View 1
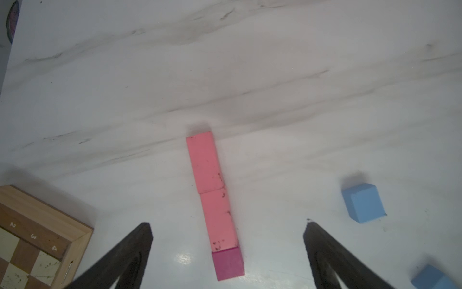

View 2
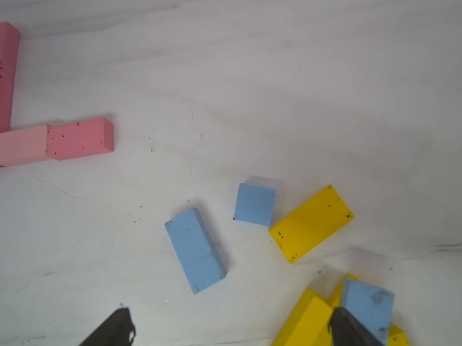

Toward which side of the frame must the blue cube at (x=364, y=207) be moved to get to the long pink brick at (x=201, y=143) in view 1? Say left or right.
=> left
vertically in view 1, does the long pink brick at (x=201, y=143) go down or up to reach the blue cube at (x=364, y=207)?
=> down
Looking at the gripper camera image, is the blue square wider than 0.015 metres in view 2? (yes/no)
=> yes
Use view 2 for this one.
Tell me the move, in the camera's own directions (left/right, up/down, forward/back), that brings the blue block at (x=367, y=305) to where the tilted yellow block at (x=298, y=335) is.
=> left: 0.046 metres, down: 0.021 metres, forward: 0.003 metres
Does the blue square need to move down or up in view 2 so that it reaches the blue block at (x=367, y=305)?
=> down
